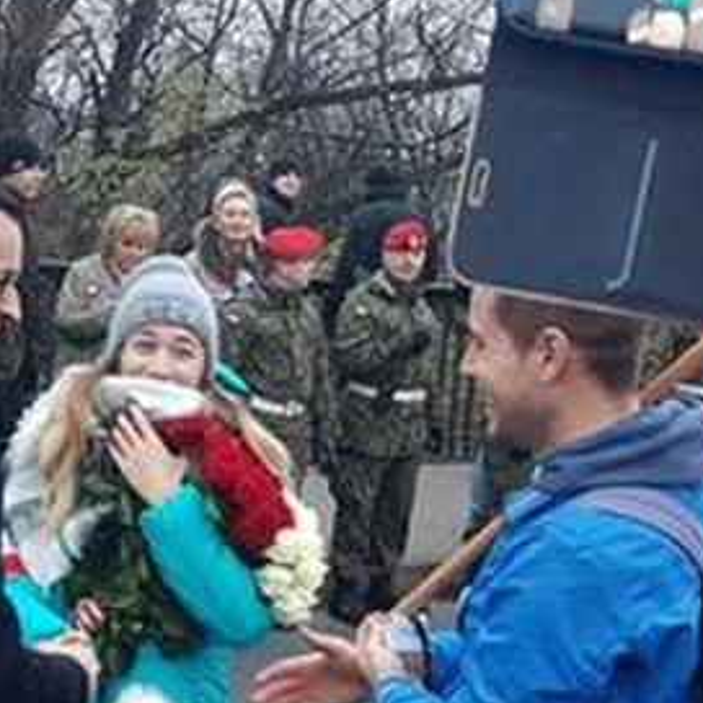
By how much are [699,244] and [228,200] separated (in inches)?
272

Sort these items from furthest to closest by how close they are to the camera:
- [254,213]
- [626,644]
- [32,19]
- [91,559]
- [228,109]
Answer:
[228,109] → [32,19] → [254,213] → [91,559] → [626,644]

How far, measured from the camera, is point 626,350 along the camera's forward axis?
279 centimetres

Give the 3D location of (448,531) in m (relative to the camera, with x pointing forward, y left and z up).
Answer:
(11.26, -0.56, -1.04)

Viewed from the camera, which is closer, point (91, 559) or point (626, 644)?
point (626, 644)

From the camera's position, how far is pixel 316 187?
2574 cm

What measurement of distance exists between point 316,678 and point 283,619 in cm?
44

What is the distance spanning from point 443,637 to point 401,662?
0.13 metres

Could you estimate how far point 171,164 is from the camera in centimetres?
1519

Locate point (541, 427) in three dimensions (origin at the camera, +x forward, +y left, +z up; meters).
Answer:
(2.80, -0.27, -0.11)

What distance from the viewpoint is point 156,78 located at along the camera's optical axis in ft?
54.9

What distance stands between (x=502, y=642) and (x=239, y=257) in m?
6.29

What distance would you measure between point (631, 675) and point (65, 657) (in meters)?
0.93

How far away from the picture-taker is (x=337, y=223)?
2486 cm

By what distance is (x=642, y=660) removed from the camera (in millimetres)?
2567

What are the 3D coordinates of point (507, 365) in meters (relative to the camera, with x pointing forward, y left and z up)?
(2.80, -0.22, -0.02)

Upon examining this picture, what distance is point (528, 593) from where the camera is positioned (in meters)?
2.61

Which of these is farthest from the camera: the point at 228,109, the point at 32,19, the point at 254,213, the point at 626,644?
the point at 228,109

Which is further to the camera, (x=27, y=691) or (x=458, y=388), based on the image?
(x=458, y=388)

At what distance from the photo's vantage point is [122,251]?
8.40 metres

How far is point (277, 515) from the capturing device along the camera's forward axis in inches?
142

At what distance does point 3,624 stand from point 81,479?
974 mm

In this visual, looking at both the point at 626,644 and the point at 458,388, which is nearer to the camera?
the point at 626,644
